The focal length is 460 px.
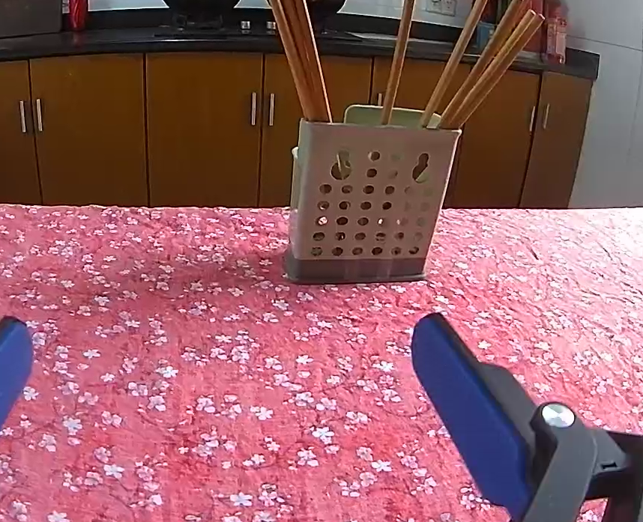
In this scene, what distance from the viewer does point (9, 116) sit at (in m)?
1.151

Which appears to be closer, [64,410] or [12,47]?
[64,410]

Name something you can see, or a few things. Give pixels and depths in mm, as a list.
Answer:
- table [151, 416]: 247 mm
- beige perforated utensil holder [371, 202]: 369 mm
- black counter [76, 44]: 1149 mm

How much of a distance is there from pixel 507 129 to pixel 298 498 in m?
1.791

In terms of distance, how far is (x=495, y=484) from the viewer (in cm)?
7.7

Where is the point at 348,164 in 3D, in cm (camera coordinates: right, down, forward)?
(2.1, -7.3, 34.7)

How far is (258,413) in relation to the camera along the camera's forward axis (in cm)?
26.5

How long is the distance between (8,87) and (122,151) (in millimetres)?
437

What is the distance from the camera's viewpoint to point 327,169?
1.129 feet

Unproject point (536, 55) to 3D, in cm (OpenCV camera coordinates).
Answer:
(101.4, -85.6, 177.1)

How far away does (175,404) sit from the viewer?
258mm

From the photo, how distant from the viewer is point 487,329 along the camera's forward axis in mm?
364

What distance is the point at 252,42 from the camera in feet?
4.216

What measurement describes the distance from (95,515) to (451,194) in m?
1.762

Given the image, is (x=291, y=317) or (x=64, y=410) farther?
(x=291, y=317)

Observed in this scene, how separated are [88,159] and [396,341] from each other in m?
1.309

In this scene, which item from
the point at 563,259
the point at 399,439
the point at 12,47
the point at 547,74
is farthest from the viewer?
the point at 547,74

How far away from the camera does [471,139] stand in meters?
1.680
